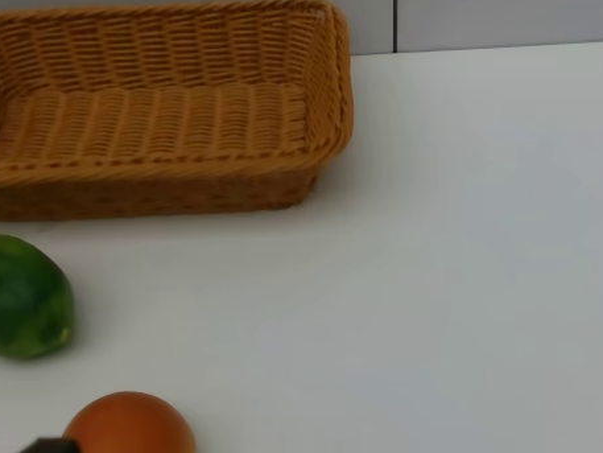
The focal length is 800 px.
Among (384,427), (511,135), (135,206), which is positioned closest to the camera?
(384,427)

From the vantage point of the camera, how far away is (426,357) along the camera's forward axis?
0.462m

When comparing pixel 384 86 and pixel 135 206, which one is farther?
pixel 384 86

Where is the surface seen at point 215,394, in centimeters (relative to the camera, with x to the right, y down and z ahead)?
(-4.8, 9.5, 45.5)

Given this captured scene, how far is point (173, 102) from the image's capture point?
658mm

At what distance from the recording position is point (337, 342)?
1.557 ft

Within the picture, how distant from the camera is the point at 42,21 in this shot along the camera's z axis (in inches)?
25.48

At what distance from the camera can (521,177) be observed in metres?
0.567

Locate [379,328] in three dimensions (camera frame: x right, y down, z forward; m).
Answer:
(0.047, 0.061, 0.480)

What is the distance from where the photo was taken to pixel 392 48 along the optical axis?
0.682 m

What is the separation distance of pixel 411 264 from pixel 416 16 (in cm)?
24.3

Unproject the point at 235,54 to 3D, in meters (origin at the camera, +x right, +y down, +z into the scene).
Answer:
(-0.052, -0.137, 0.658)

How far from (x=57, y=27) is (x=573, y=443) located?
0.486m

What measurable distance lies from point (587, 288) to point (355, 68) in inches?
11.16

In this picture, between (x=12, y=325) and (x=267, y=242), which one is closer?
(x=12, y=325)

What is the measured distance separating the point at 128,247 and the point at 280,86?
20.0 centimetres

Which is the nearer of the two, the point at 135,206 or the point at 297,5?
the point at 135,206

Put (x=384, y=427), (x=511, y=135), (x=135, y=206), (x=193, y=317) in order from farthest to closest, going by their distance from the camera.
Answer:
(x=511, y=135)
(x=135, y=206)
(x=193, y=317)
(x=384, y=427)

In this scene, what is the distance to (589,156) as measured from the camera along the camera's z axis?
57.9 centimetres

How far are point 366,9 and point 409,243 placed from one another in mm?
226

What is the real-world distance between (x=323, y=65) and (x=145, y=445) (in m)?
0.325

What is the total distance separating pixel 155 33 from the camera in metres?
0.649

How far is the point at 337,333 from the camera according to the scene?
0.479 meters
